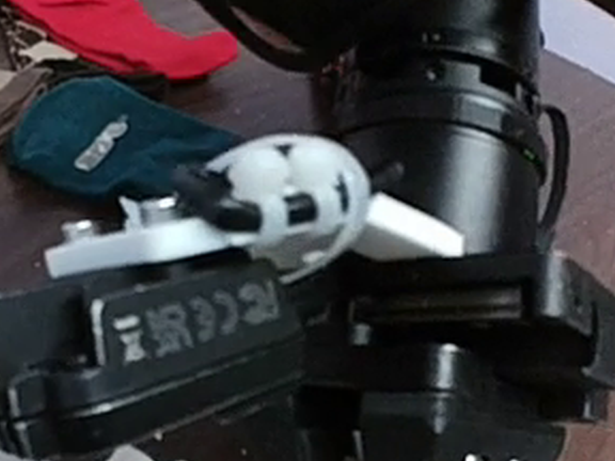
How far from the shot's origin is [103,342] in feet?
0.298

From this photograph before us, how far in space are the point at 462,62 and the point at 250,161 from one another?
8.4 cm

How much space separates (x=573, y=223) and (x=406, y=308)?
0.280 m

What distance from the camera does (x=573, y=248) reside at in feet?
1.209

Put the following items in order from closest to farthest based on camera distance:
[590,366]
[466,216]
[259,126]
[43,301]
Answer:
1. [43,301]
2. [590,366]
3. [466,216]
4. [259,126]

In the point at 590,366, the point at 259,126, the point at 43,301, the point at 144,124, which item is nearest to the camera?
the point at 43,301

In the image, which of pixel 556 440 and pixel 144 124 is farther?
pixel 144 124

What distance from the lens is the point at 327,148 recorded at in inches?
4.63

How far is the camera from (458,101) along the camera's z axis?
0.167m

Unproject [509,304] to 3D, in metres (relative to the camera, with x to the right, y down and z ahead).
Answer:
(0.038, 0.013, 0.132)

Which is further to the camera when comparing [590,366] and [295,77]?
[295,77]

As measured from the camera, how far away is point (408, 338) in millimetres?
148

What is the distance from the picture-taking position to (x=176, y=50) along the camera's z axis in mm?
423

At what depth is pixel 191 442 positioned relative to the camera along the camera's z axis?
0.217m

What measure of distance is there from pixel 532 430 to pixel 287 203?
8.9 centimetres

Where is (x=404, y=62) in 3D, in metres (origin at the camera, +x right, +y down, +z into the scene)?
(0.024, -0.042, 0.175)

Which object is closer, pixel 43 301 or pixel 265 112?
pixel 43 301

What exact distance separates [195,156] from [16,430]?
9.99 inches

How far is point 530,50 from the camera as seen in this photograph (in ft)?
0.599

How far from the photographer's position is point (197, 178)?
105 mm

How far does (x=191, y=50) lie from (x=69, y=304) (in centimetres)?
35.5

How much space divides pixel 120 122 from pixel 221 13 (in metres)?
0.185

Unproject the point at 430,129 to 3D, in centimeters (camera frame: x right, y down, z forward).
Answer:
(2.9, -2.4, 16.7)
